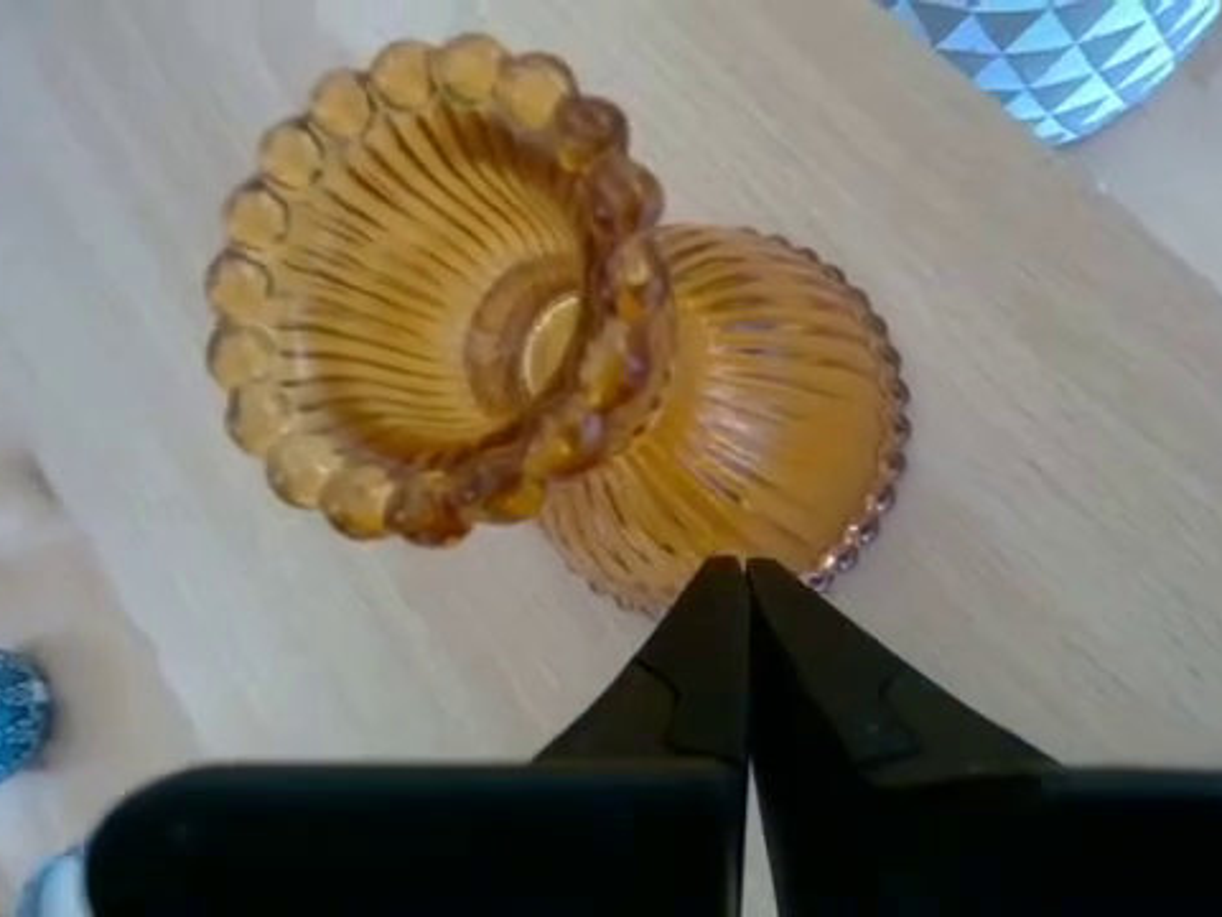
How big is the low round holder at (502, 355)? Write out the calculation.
True size ≈ 9.7 cm
Opposite edges: (227, 238), (901, 408)
Apparent size = √((901 − 227)² + (408 − 238)²) = 695 px
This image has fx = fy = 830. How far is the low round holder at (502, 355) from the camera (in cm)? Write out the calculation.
Distance = focal length × true size ÷ apparent size = 830 × 9.7 ÷ 695 = 11.6 cm
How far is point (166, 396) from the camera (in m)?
0.18
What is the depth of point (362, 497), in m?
0.10
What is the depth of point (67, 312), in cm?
19.3
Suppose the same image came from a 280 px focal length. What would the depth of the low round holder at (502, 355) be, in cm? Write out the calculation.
Distance = focal length × true size ÷ apparent size = 280 × 9.7 ÷ 695 = 3.9 cm
